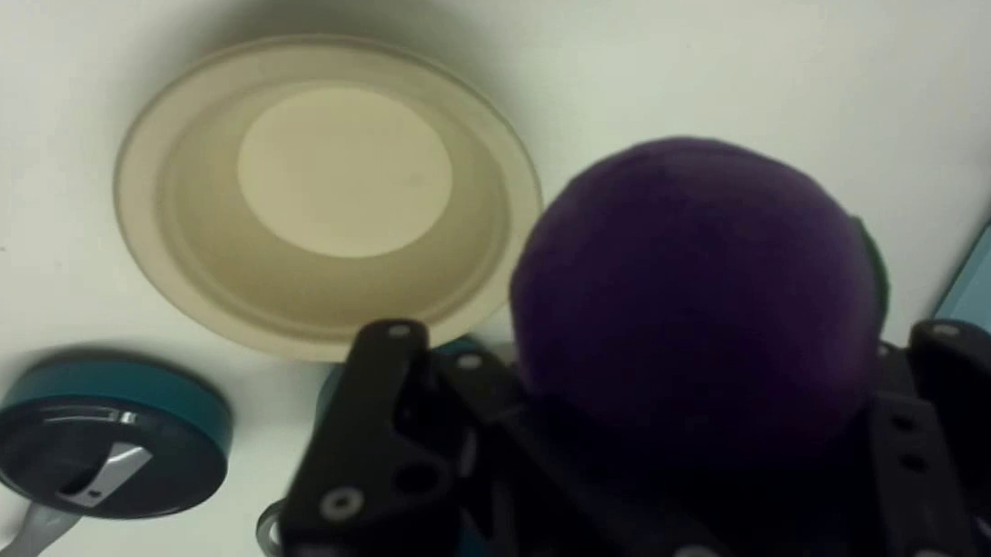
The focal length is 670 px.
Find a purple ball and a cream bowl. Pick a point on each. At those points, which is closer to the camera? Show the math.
Purple ball: pixel (697, 266), depth ≈ 9.4 cm
Cream bowl: pixel (339, 184), depth ≈ 29.0 cm
Depths: 9.4 < 29.0
Answer: purple ball
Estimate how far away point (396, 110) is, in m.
0.271
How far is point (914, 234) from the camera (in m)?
0.353
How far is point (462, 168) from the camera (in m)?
0.289
